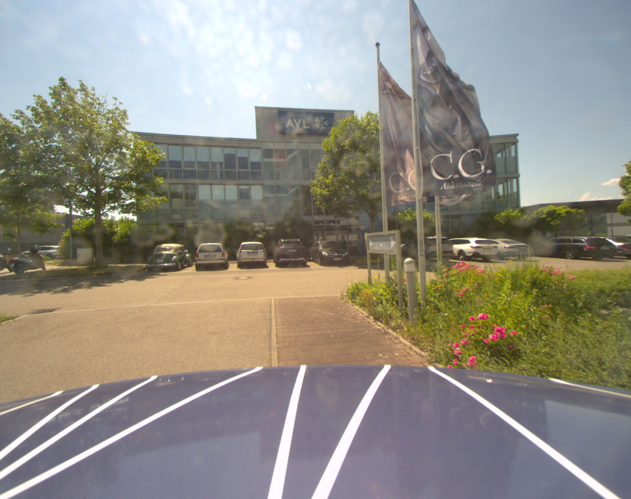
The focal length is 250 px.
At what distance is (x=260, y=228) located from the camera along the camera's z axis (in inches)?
941

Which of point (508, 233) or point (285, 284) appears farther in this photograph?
point (508, 233)

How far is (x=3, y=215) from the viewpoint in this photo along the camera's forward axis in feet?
54.2

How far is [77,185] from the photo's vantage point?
41.3 ft

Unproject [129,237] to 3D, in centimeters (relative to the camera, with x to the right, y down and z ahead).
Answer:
(-1366, -87, 1744)

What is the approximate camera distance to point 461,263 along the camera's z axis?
1647cm

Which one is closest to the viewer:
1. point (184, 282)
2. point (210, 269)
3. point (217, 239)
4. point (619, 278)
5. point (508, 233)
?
point (619, 278)

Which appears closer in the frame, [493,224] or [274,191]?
[493,224]

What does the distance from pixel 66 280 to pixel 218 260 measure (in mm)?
6564

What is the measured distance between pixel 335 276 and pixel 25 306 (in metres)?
10.3

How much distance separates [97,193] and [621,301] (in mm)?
21337

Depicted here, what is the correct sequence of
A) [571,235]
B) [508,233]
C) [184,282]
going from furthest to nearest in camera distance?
[571,235]
[508,233]
[184,282]

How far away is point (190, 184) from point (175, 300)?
17867mm

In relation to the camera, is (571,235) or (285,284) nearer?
(285,284)

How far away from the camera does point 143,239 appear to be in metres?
17.6

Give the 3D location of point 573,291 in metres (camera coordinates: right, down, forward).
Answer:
(6.55, 1.07, 6.74)

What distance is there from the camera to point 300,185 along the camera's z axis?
24.6 meters

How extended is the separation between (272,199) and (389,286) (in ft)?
72.0

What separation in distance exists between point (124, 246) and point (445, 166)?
20151 mm

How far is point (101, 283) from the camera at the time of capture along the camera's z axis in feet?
33.3

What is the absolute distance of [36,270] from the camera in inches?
498

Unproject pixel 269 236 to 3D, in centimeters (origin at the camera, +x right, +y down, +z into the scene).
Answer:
(-387, -108, 2007)

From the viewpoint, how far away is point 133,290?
8703 mm
